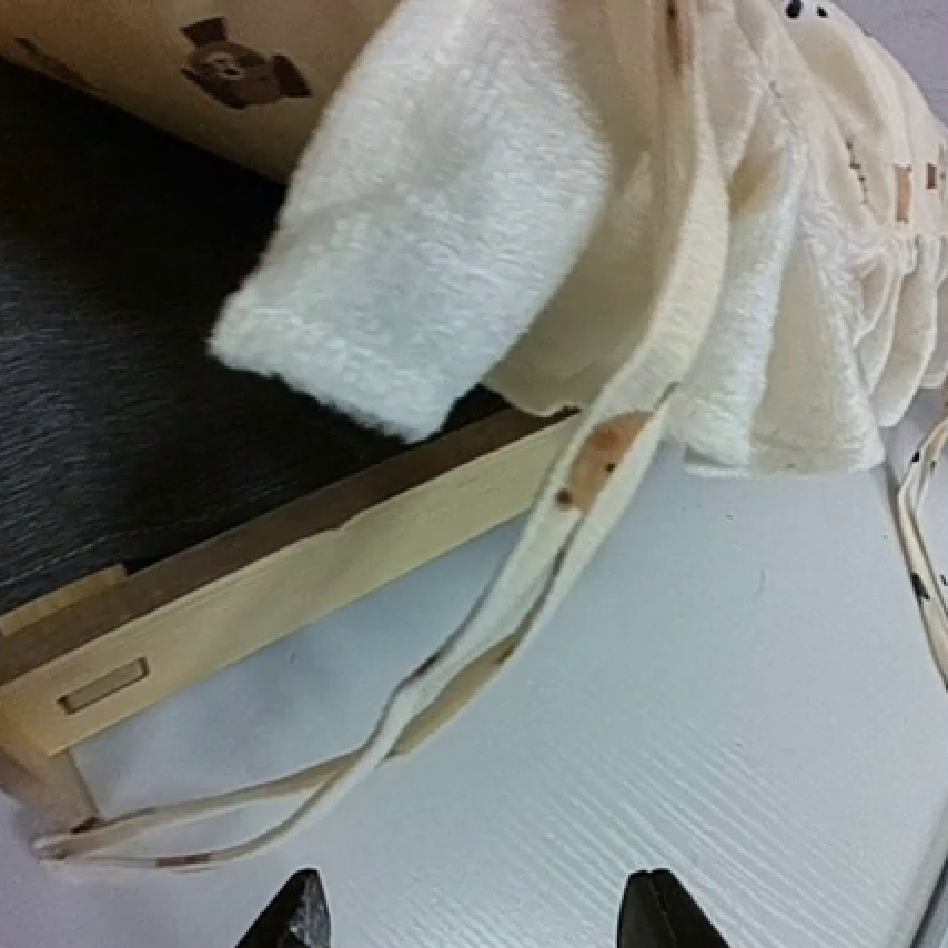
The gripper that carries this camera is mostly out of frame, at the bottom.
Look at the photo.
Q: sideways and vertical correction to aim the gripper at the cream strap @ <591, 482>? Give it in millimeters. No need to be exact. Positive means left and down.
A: -18, -38
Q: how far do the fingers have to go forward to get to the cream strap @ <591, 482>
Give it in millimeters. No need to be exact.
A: 59
